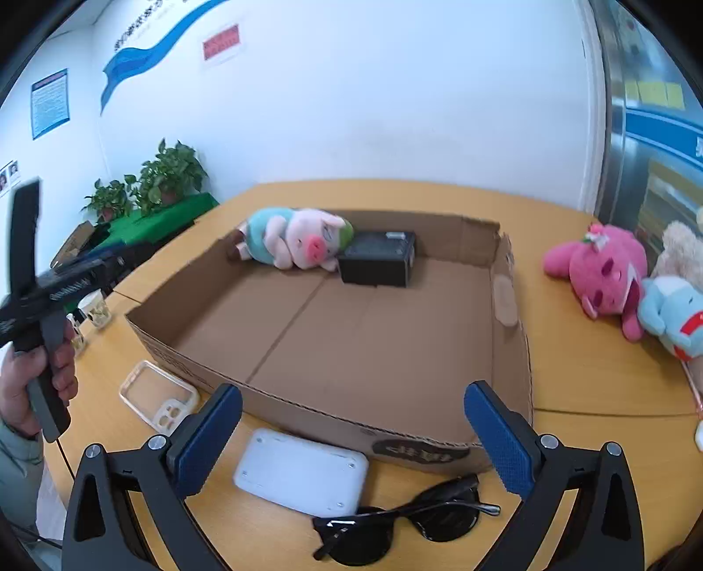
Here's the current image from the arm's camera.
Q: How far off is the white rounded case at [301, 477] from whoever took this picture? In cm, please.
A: roughly 18.2 cm
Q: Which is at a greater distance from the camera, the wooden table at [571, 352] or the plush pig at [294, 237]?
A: the plush pig
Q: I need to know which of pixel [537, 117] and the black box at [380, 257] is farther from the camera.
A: pixel [537, 117]
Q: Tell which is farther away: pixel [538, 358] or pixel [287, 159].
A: pixel [287, 159]
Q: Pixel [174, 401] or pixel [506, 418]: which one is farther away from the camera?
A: pixel [174, 401]
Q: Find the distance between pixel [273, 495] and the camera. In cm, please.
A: roughly 17.1 cm
